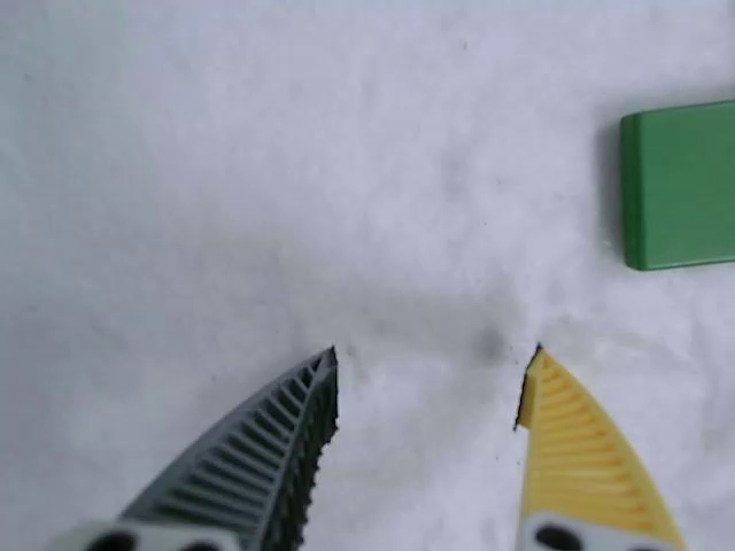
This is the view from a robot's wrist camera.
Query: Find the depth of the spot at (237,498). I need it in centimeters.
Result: 8.5 cm
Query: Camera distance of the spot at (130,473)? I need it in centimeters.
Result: 14.3 cm
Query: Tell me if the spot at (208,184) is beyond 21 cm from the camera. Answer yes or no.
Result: no
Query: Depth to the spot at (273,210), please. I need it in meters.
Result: 0.129 m
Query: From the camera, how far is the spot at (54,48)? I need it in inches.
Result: 4.9 in
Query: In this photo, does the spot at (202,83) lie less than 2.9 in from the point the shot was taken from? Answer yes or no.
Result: no
